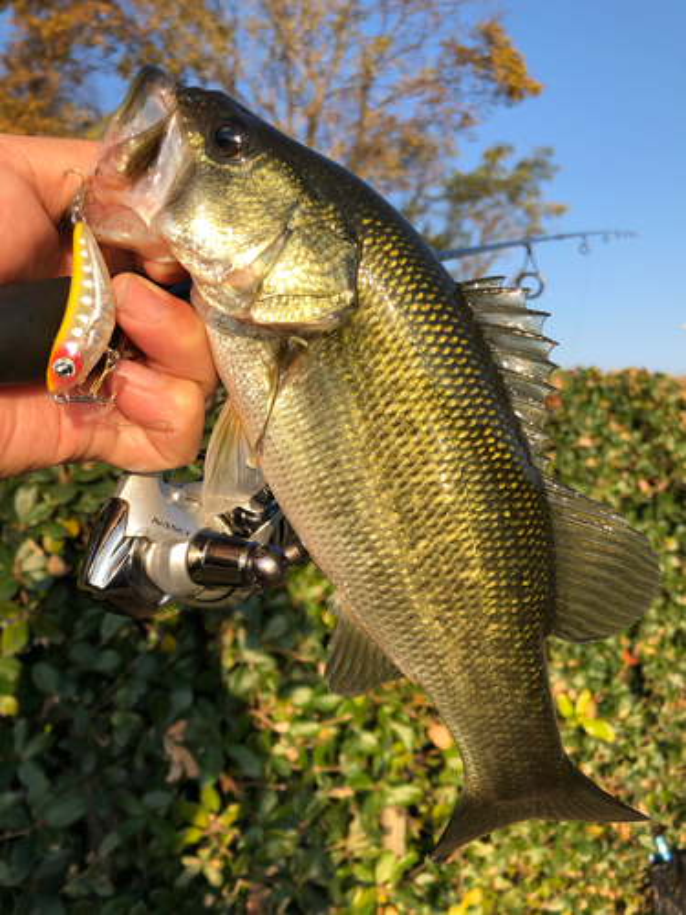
- the fishing lure range from camera: 288 mm
- viewer distance to point [522, 656]: 330 mm
- front-most of point [348, 443], point [77, 152]: Point [348, 443]
- point [489, 496] depth (from camera): 318 mm
